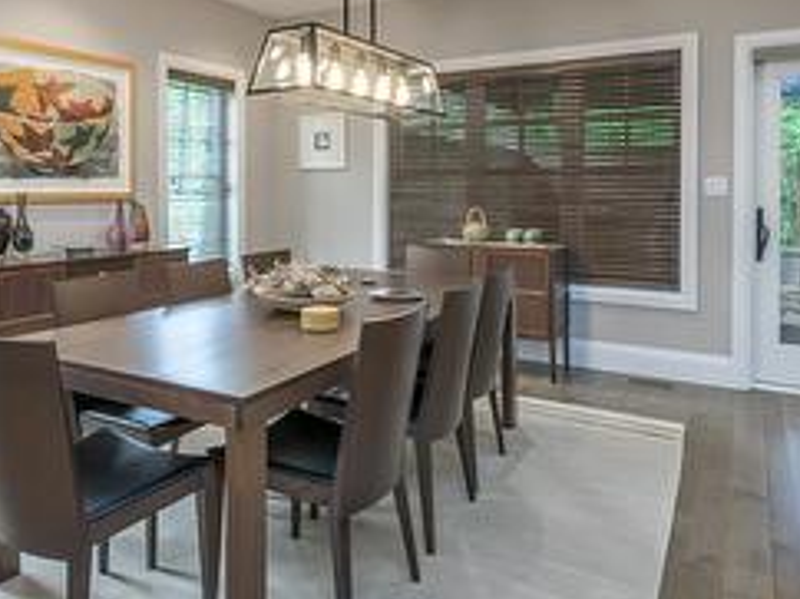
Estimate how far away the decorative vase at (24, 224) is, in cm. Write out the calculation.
Edge pixels: (23, 193), (23, 255)
Physical size ≈ 34.0 cm
Size in the image = 255 − 193 = 62 px
Focal length ≈ 680 px
Depth = focal length × physical size / size in the image = 680 × 34.0 / 62 = 372.9 cm
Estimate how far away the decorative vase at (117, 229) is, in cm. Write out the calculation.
Edge pixels: (115, 201), (118, 252)
Physical size ≈ 32.0 cm
Size in the image = √((118 − 115)² + (252 − 201)²) = 51 px
Depth = focal length × physical size / size in the image = 680 × 32.0 / 51 = 426.7 cm
